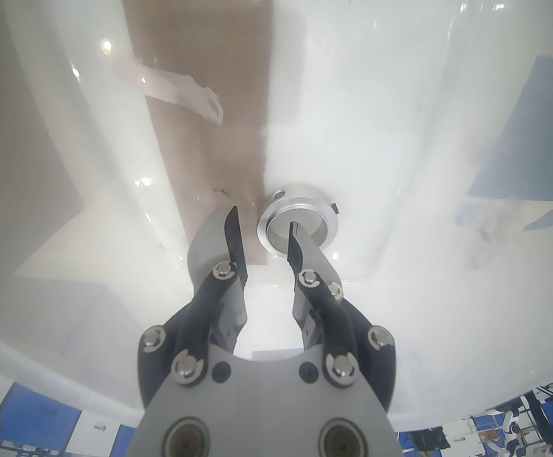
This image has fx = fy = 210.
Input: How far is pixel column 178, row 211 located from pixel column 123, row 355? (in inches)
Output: 7.4
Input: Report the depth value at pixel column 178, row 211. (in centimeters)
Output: 13.8
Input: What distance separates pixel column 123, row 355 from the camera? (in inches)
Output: 8.3
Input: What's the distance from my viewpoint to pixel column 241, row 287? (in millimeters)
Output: 93
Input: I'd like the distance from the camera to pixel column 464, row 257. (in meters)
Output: 0.151
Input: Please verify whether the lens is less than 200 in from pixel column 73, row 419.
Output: Yep
